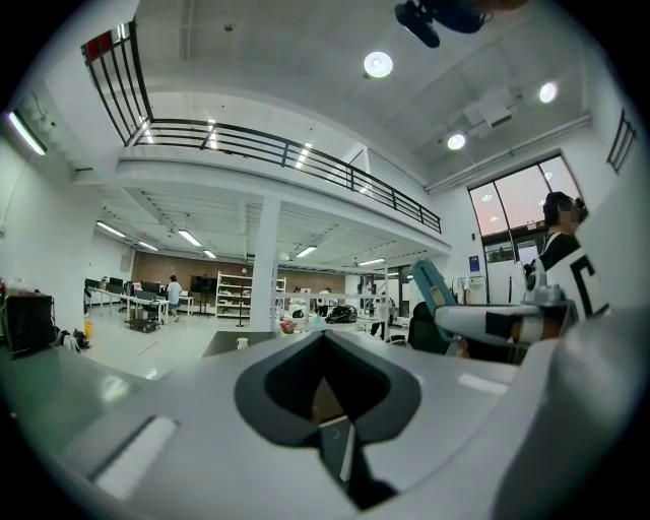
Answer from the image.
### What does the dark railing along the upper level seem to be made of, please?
It appears to be metal.

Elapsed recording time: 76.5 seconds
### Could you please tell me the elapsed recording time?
76.5 seconds

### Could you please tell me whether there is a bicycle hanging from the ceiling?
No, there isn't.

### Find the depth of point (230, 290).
Roughly 5.68m.

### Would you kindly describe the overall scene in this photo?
This is a wide fisheye view of a bright, white indoor workspace with a high ceiling and an upper level edged by a dark railing. Desks, chairs and shelves fill the area beneath it, with a person standing in the background. Another person with something dark over their head is on the right near a large window, and part of a gripper fills the foreground.

